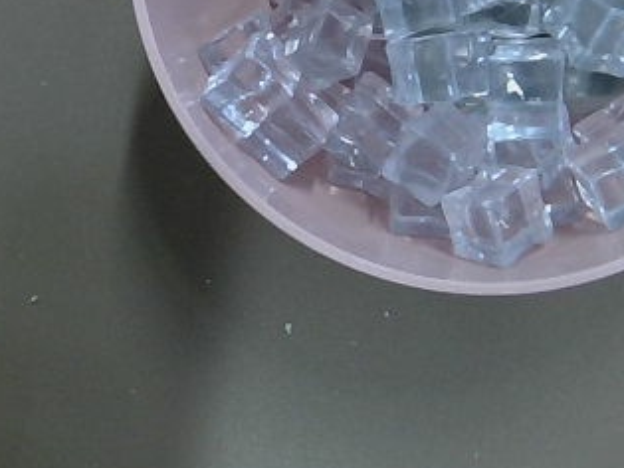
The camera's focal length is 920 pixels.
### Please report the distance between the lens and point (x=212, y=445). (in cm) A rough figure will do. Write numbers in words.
thirty-five centimetres

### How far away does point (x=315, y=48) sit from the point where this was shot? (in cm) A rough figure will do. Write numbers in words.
twenty-nine centimetres

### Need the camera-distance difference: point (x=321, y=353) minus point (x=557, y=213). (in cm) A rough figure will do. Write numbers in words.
seven centimetres

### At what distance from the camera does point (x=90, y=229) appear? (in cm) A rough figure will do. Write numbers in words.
thirty-five centimetres

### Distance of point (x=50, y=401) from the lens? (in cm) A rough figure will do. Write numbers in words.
thirty-five centimetres

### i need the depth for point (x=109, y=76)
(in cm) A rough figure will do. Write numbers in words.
thirty-five centimetres

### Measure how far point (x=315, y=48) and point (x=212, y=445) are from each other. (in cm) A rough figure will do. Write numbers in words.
sixteen centimetres

